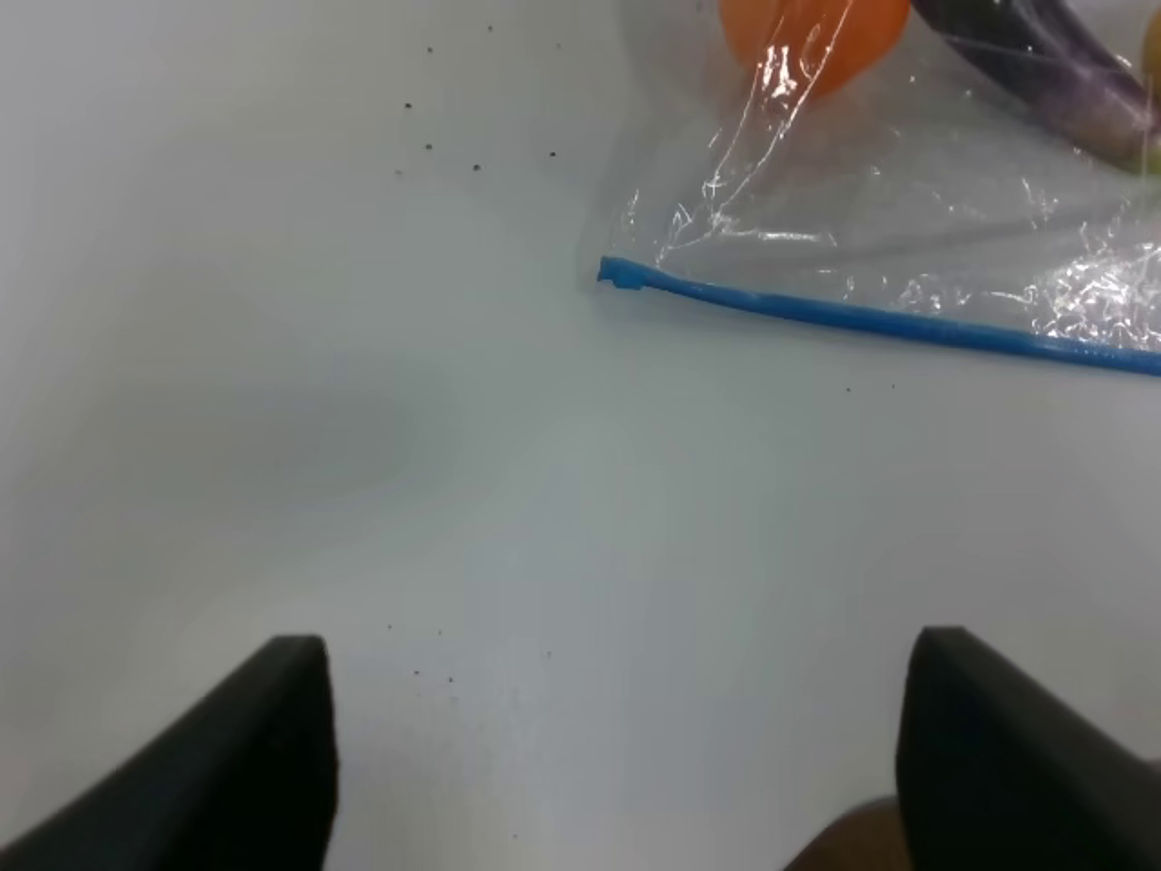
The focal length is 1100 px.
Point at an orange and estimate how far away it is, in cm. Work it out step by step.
Pixel: (788, 35)
Endpoints: (731, 48), (889, 48)
Size in the image = 889 - 731 = 158 px
True size ~ 6.2 cm
Distance = focal length * true size / size in the image = 1100 * 6.2 / 158 = 43.2 cm
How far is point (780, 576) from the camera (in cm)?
39.0
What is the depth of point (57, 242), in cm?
43.1
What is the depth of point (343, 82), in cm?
45.2
